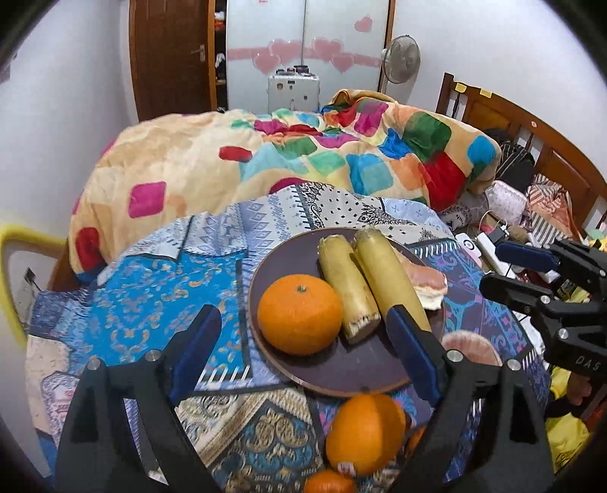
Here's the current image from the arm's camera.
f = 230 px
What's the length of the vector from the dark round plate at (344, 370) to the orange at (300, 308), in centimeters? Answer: Approximately 7.0 cm.
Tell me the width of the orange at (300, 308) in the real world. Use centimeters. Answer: Approximately 6.4 cm.
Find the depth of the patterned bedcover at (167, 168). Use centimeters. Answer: Approximately 45.0 cm.
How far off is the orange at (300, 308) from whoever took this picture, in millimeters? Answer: Approximately 160 mm.
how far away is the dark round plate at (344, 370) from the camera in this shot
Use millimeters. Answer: Approximately 171 mm.
